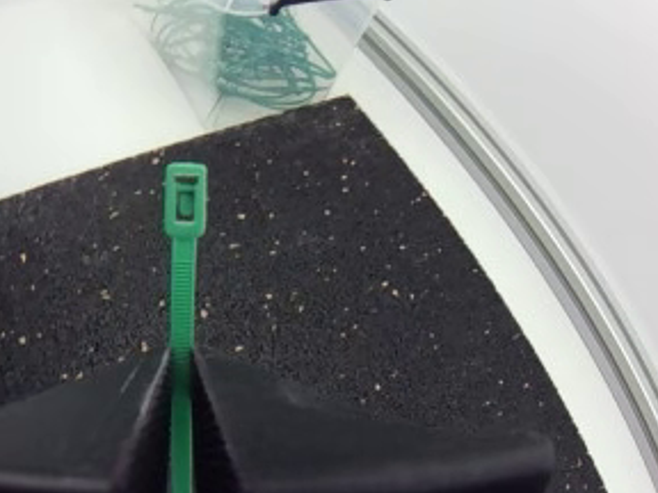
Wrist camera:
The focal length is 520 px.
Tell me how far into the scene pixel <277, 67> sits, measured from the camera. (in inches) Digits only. 18.7
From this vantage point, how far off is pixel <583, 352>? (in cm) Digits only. 48.2
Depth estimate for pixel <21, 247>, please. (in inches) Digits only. 13.4
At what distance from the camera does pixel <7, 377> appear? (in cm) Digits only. 29.4
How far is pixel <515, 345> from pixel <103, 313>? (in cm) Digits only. 34.5
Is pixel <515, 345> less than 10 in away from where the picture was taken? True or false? false
